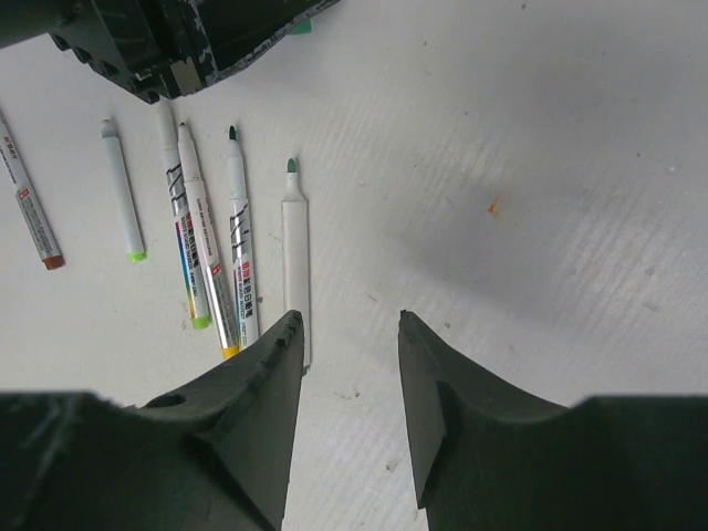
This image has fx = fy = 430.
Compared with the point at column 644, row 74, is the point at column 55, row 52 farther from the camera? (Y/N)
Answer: Y
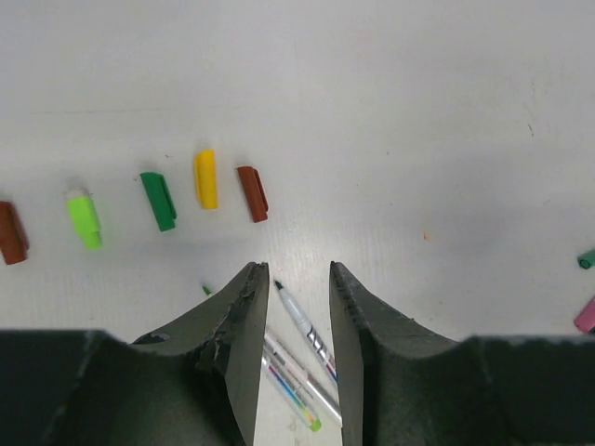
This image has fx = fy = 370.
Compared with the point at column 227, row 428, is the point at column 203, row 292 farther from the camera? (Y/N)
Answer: Y
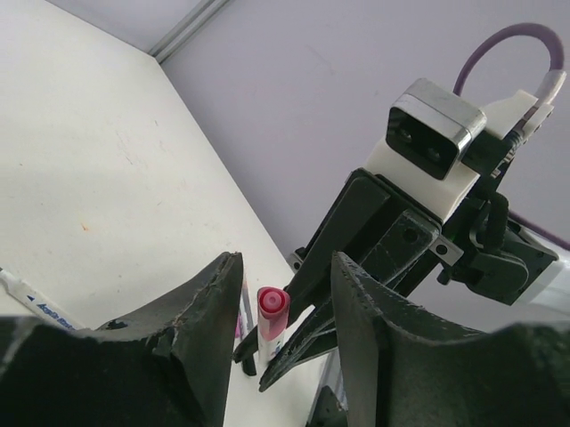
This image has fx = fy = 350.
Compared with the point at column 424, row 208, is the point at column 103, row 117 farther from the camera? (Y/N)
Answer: Y
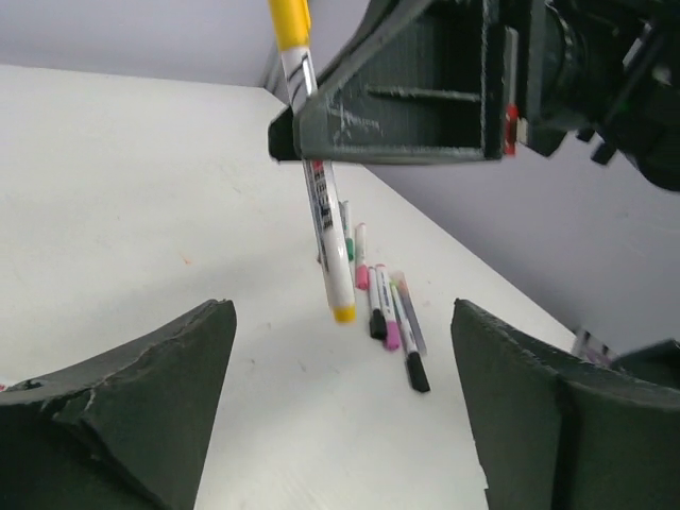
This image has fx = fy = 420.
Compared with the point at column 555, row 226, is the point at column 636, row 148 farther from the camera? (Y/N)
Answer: N
